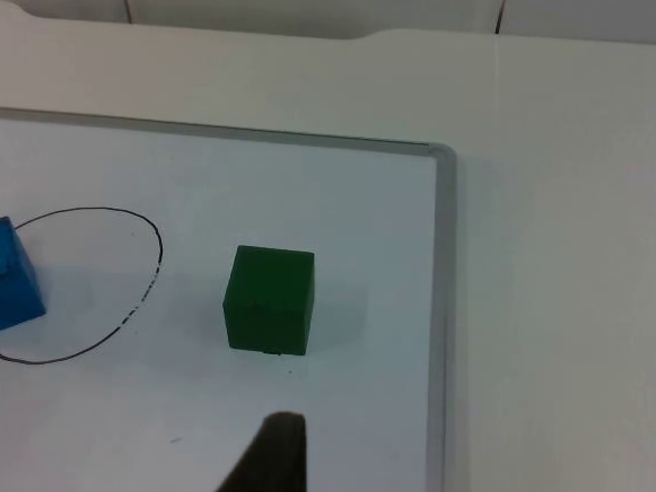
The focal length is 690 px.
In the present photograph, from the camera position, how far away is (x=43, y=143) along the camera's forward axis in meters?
0.588

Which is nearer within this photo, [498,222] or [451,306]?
[451,306]

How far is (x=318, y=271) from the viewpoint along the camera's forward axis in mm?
491

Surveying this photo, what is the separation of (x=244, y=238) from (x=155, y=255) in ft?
0.214

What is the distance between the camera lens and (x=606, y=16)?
2.262 feet

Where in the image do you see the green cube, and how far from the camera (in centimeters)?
(271,299), 41.2 centimeters

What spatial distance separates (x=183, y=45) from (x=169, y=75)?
0.051m

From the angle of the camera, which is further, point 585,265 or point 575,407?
point 585,265

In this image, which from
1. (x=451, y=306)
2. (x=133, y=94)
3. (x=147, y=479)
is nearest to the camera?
(x=147, y=479)

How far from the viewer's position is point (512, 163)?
57.6 centimetres

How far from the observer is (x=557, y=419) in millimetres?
413

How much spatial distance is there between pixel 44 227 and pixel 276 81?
255 millimetres

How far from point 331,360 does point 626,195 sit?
28.2cm

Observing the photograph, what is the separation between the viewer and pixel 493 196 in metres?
0.548

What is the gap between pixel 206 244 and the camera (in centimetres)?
50.9

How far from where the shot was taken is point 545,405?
1.376 feet

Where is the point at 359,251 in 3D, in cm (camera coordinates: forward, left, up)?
(50.5, -2.3, -0.4)

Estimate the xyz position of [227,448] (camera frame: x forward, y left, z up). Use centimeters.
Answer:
(39.8, 5.8, -11.8)
